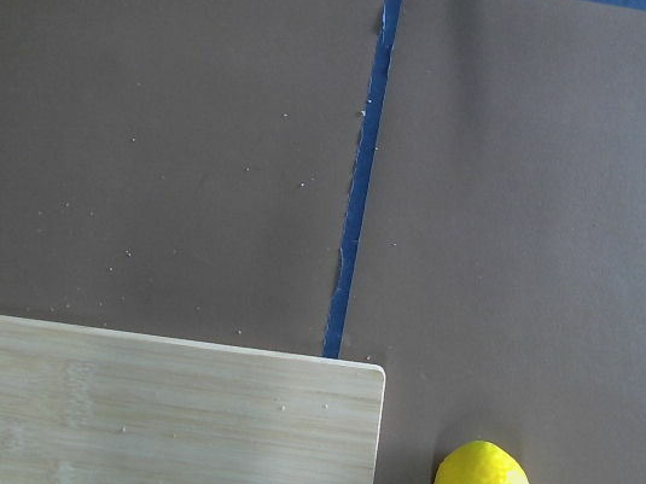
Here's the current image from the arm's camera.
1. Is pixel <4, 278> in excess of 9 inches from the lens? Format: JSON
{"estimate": true}
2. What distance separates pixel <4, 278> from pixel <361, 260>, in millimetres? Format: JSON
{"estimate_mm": 214}
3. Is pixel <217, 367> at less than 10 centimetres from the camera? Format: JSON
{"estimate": false}
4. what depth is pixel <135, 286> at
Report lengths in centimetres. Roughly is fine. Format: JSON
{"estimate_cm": 34}
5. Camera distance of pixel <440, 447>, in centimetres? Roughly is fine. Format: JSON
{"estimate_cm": 32}
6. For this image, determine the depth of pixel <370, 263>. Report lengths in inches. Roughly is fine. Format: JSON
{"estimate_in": 13}
